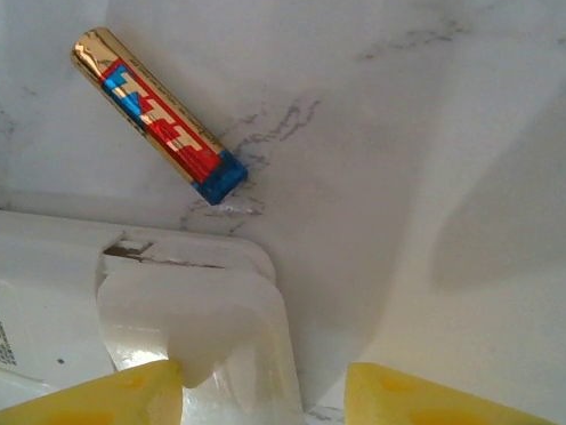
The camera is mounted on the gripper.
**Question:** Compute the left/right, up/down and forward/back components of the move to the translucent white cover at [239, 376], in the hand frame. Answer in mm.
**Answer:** 5 millimetres to the left, 3 millimetres up, 1 millimetre back.

